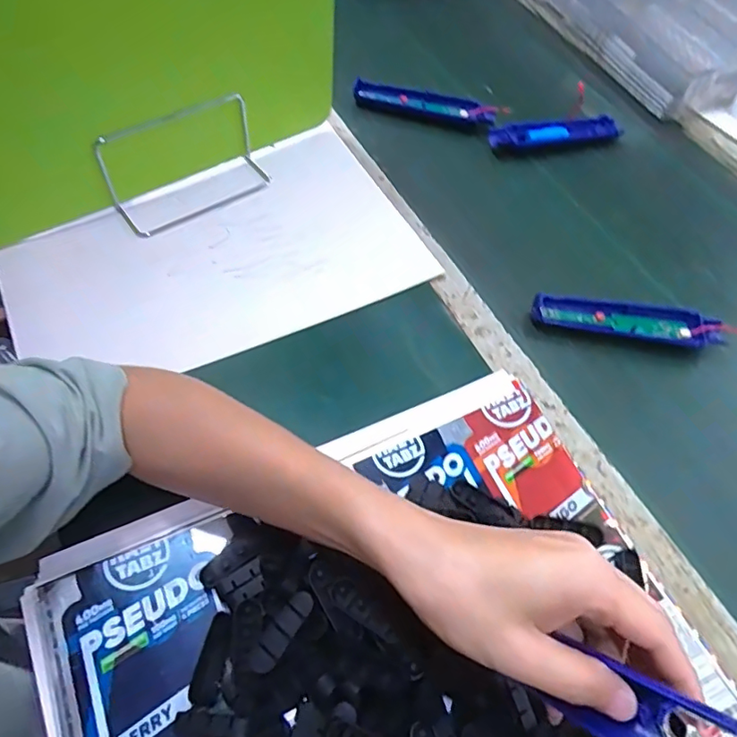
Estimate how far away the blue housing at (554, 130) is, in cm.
66.2
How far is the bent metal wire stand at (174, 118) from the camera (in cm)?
52.8
